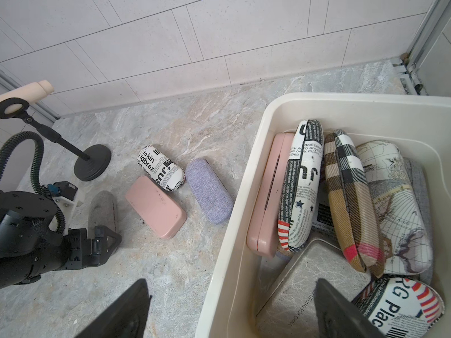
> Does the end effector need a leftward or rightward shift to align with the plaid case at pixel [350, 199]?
right
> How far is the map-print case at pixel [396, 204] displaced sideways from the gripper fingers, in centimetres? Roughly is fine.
18 centimetres right
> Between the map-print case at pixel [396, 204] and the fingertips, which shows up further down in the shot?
the fingertips
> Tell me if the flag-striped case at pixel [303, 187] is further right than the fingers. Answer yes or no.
yes
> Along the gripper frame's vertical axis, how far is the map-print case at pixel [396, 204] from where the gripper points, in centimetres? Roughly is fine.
3 centimetres down
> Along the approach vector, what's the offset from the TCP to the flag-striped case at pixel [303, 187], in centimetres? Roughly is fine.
12 centimetres
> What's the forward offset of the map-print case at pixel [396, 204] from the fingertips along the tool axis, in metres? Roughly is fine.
0.11 metres
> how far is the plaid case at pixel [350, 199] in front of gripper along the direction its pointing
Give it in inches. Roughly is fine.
4 inches
